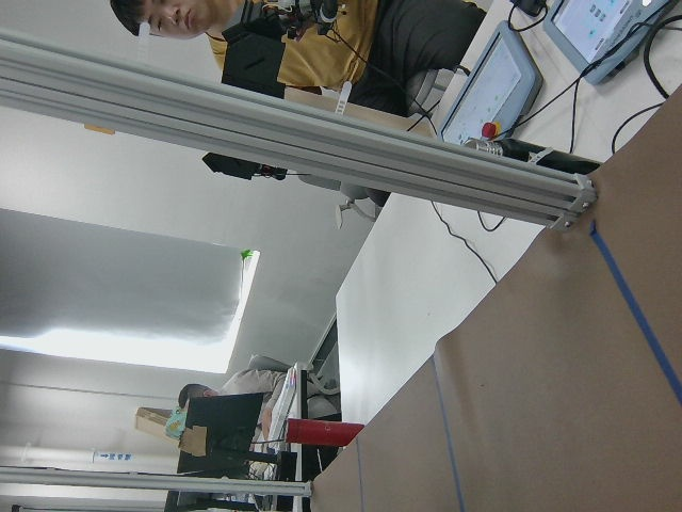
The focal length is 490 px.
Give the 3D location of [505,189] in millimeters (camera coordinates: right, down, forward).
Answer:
(180, -72, 544)

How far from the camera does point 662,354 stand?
18.08 inches

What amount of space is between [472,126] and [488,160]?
57.8 cm

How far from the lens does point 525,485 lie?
2.018 ft

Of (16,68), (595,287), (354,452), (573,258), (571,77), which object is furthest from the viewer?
(354,452)

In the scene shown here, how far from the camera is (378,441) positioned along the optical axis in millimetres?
1105

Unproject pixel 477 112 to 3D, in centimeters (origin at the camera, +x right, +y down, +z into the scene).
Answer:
(28.6, -30.0, 104.1)

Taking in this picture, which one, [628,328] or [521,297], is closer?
[628,328]

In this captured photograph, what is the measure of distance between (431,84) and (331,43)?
1.085 feet

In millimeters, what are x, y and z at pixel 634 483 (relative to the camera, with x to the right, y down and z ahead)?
(279, 219, 469)

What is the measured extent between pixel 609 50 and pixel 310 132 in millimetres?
494

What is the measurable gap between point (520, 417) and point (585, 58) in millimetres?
556

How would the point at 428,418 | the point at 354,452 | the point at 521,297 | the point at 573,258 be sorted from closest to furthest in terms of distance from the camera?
the point at 573,258 → the point at 521,297 → the point at 428,418 → the point at 354,452

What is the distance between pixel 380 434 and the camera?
109.6 cm

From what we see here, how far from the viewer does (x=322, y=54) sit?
154.6 cm

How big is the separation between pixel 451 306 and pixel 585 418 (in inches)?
21.90

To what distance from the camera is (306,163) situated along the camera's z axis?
19.80 inches

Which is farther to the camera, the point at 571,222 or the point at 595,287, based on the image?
the point at 571,222

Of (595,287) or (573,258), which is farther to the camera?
(573,258)

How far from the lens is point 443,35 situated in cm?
127.7

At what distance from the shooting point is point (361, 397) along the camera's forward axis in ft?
5.128

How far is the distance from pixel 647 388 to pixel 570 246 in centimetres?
18.9

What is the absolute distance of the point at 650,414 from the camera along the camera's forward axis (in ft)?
1.520
